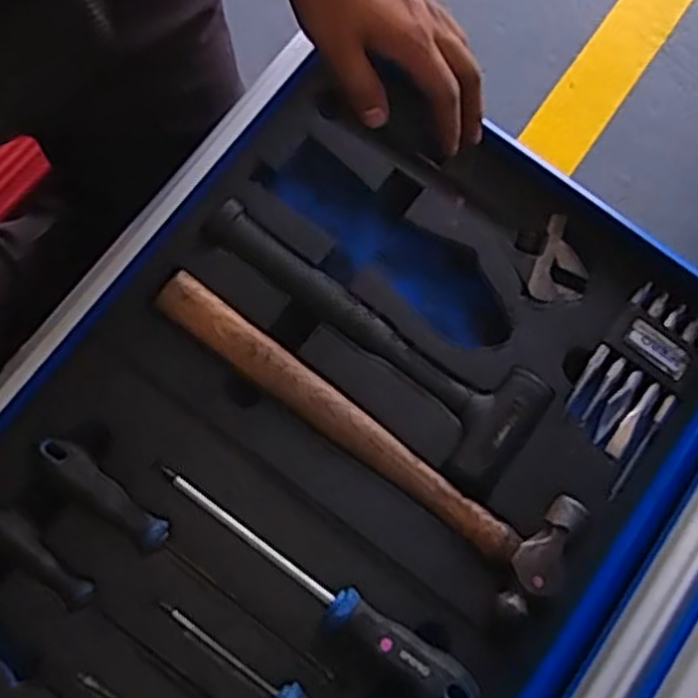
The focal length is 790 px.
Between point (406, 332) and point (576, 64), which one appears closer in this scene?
point (406, 332)

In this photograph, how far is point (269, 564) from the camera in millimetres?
539

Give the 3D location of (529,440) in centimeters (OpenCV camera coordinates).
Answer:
(12.7, 6.3, 55.3)

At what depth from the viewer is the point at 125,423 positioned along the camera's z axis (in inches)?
21.58

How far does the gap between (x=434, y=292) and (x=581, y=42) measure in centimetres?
96.4

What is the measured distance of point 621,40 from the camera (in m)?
1.316

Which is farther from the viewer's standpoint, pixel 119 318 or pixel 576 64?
pixel 576 64

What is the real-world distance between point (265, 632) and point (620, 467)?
267 mm

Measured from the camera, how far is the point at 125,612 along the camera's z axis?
0.532m

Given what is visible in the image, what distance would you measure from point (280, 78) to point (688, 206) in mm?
956

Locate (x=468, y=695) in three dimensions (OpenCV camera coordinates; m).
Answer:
(0.077, 0.219, 0.519)

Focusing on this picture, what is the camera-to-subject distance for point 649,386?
0.568 m

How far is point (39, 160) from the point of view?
73.0 centimetres

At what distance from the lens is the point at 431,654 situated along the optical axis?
525 millimetres

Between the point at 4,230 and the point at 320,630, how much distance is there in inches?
17.72

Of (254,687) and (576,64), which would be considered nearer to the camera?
(254,687)

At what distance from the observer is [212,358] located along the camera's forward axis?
0.550 m

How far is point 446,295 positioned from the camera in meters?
0.573

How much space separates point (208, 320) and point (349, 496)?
6.12 inches

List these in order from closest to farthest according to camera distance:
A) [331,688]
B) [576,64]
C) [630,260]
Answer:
[331,688] < [630,260] < [576,64]

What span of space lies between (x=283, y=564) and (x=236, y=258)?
8.38 inches

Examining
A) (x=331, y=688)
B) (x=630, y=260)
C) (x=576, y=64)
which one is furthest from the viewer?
(x=576, y=64)

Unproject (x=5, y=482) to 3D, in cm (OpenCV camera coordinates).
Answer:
(-22.7, 8.7, 53.8)
